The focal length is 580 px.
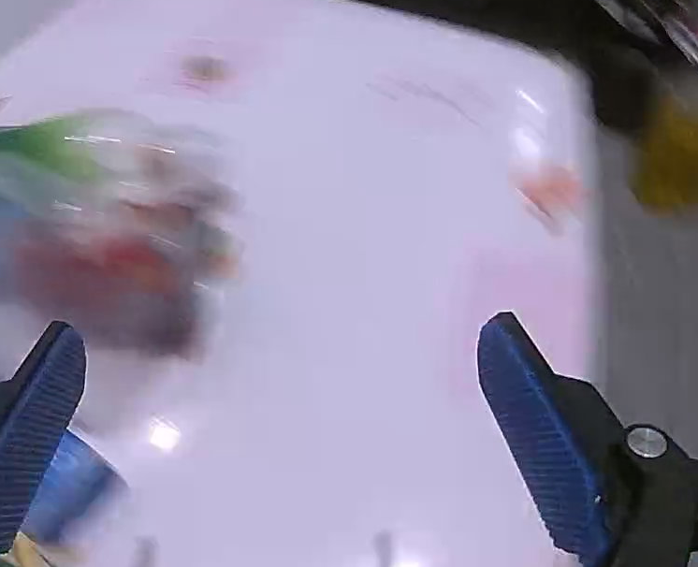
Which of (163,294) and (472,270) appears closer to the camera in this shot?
(163,294)

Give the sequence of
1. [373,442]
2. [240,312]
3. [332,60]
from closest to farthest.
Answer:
[373,442] → [240,312] → [332,60]

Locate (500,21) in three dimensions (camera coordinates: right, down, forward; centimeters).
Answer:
(43.3, -69.6, 142.4)

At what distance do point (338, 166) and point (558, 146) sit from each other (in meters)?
0.160

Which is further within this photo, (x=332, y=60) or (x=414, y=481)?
(x=332, y=60)

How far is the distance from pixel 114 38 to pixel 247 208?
0.982 feet

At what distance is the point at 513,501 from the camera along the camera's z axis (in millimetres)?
235

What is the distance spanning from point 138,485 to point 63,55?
0.445 metres

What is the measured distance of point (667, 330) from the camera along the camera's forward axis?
0.835 m

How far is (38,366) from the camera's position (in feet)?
0.302

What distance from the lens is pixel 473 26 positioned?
1.411 metres

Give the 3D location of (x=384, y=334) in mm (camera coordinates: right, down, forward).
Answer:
(18, 26, 293)

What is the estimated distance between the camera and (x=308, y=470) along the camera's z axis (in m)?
0.247

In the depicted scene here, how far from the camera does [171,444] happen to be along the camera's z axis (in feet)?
0.828

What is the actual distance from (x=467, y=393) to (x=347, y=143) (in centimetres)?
20.1

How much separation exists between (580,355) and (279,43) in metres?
0.375

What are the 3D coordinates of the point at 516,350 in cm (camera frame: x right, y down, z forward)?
(3.1, 1.3, 10.5)

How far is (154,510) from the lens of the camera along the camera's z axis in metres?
0.231

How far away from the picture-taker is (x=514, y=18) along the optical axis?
139.7 centimetres

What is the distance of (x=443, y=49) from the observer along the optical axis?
18.73 inches

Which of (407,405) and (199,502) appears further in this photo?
(407,405)

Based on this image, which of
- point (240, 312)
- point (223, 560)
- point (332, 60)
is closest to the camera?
point (223, 560)

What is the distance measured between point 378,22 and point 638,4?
0.786 m
